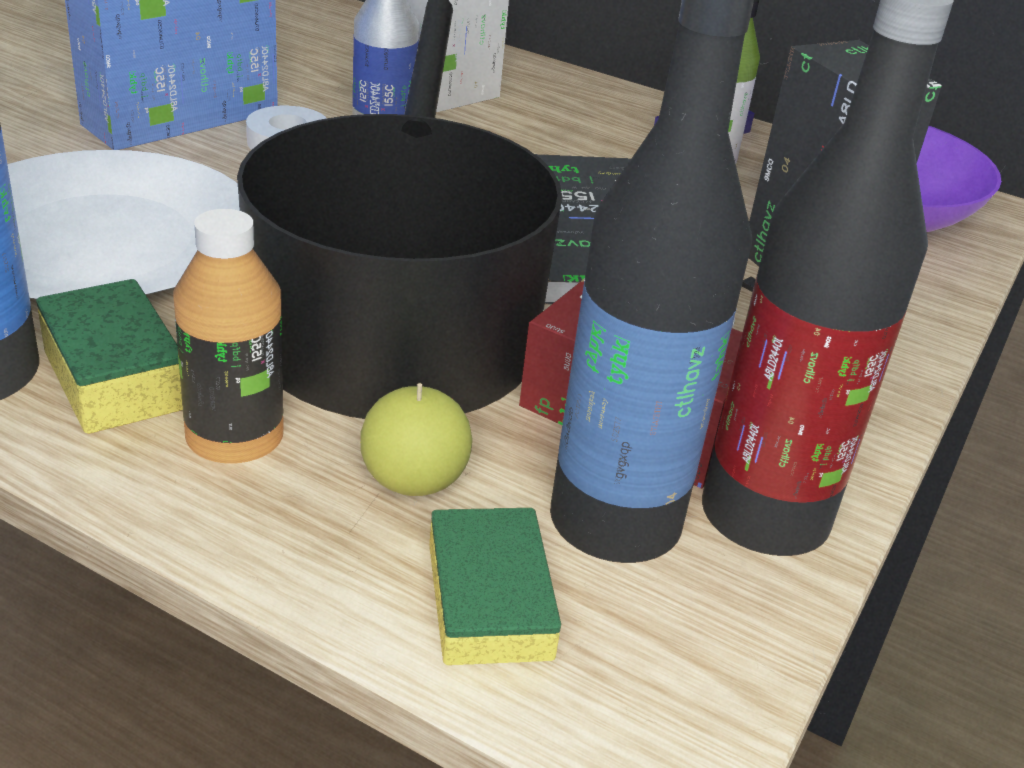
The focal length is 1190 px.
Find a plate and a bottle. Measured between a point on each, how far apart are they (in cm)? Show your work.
Plate: at (111, 217), depth ≈ 88.7 cm
Bottle: at (229, 343), depth ≈ 63.3 cm
Offset across the image ≈ 18.1 cm
Depth offset = 88.7 - 63.3 = 25.4 cm
Distance = √(offset across the image² + depth offset²) = √(18.1² + 25.4²) = 31.2 cm
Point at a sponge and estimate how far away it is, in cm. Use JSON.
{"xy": [111, 354], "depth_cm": 68.6}
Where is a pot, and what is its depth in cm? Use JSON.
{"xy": [410, 212], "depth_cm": 85.7}
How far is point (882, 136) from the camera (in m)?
0.540
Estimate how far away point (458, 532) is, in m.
0.614
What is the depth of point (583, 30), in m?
1.282
